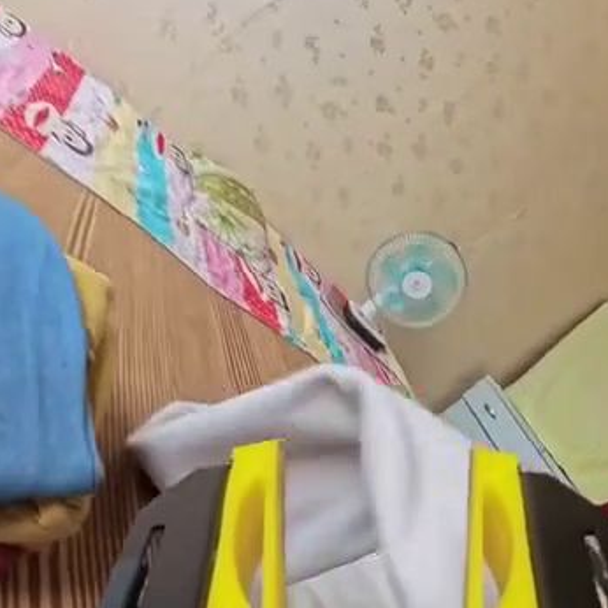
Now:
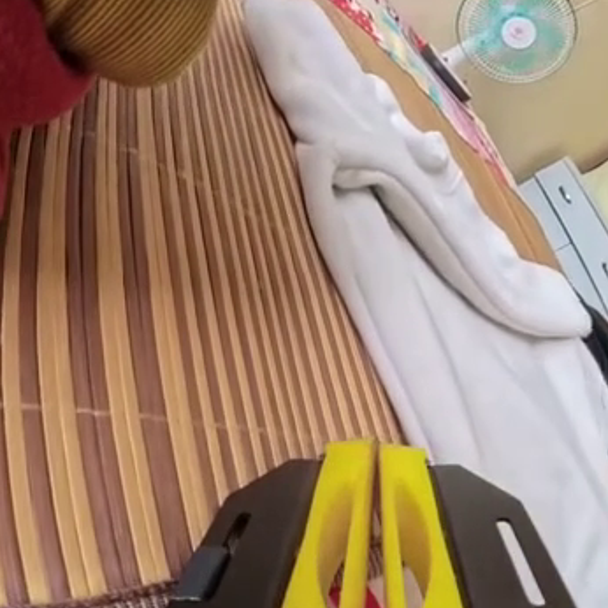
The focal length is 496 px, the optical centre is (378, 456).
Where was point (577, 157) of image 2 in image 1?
[496, 374]
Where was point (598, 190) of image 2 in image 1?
[520, 402]
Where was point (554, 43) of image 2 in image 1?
[451, 285]
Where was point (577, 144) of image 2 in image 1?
[493, 363]
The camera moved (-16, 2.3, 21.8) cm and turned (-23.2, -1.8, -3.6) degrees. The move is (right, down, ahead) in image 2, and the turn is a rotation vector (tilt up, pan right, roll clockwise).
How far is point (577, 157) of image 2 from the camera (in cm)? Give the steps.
Match in image 1: (496, 374)
Lens distortion: too large to triangulate
Depth ~ 207.7 cm
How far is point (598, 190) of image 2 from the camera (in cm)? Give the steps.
Match in image 1: (520, 402)
Lens distortion: too large to triangulate
Depth ~ 208.8 cm
